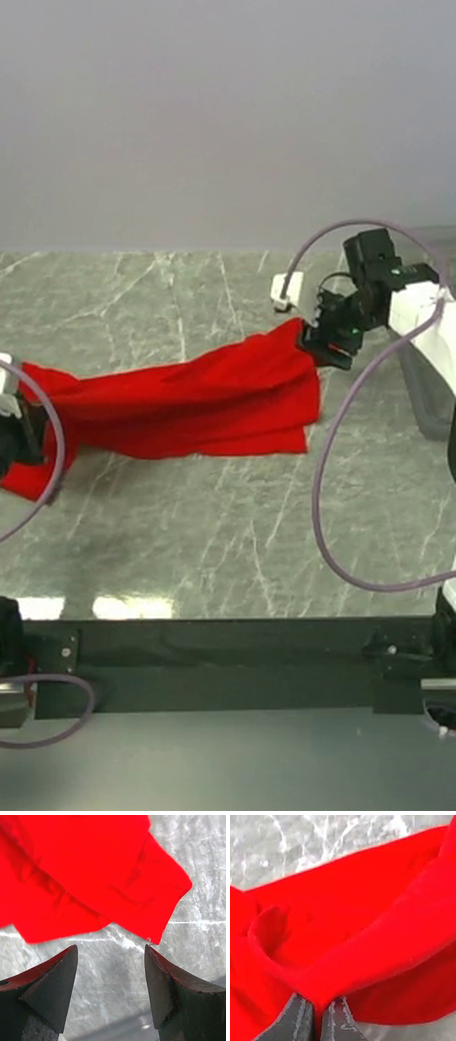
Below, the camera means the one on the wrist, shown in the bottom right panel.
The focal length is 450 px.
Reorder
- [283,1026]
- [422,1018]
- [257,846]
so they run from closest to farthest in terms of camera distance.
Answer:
[283,1026]
[422,1018]
[257,846]

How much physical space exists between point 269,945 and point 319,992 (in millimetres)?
240

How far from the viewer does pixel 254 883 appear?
0.41 meters

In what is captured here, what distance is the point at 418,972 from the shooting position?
14.65 inches

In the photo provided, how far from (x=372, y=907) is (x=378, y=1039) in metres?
0.12

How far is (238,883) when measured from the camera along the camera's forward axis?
41.3cm

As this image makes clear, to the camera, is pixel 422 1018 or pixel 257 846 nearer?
pixel 422 1018

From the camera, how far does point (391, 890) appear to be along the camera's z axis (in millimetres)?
421

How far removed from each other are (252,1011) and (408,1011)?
0.12 meters

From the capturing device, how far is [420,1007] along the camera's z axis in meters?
0.37

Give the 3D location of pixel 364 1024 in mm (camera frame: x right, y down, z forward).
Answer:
(17, 78, 365)

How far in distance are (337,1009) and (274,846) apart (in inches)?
13.35

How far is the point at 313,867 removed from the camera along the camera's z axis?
42.6 centimetres

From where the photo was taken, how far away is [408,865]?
1.433 feet

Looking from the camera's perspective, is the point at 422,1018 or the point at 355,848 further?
the point at 355,848

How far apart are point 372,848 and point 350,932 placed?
0.321 ft

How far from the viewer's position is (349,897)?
1.355ft

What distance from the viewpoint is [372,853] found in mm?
437

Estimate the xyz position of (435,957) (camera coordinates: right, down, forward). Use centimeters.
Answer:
(7.8, 2.5, 37.9)

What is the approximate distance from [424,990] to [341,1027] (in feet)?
0.91

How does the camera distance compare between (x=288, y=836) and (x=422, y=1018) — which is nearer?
(x=422, y=1018)

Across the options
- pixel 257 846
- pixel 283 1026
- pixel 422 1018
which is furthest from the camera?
pixel 257 846

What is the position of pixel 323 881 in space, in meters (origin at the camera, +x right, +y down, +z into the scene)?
(-0.018, -0.043, 0.419)
